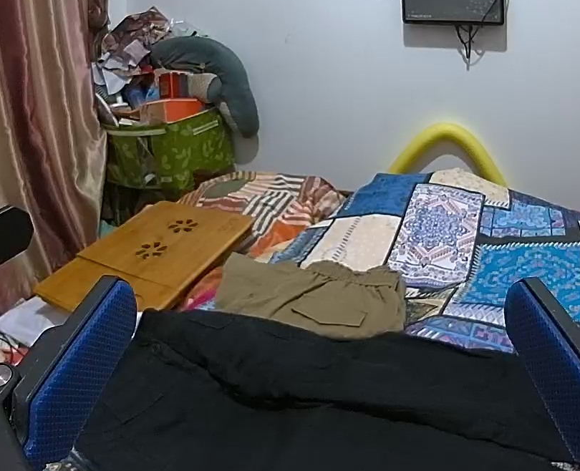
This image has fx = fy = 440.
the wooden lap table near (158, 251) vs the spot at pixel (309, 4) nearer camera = The wooden lap table near (158, 251).
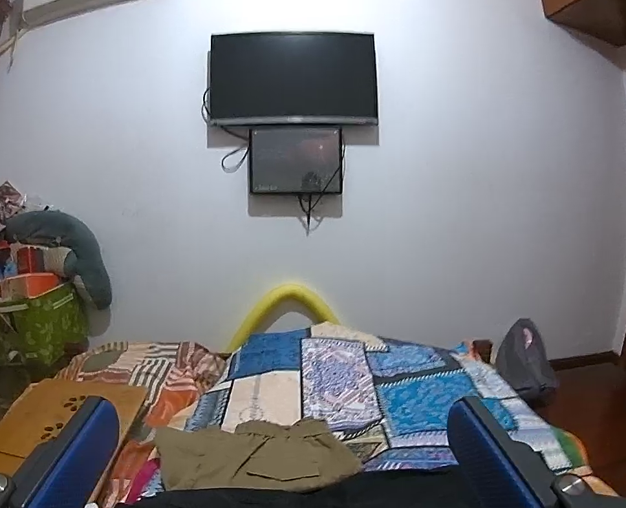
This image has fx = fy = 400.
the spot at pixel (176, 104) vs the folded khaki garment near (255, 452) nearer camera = The folded khaki garment near (255, 452).
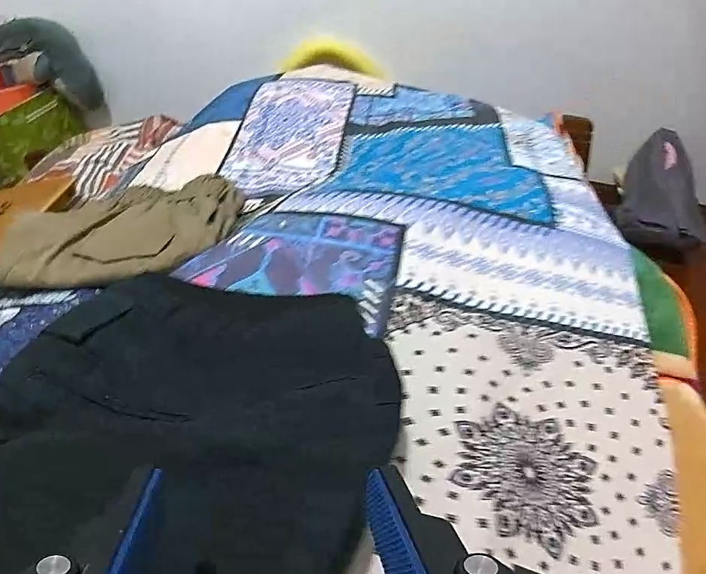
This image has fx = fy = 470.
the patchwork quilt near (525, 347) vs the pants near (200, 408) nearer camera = The pants.
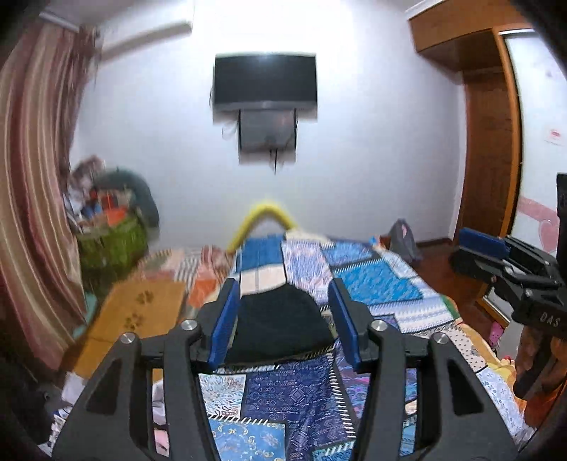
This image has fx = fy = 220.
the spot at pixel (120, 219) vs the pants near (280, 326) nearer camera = The pants near (280, 326).
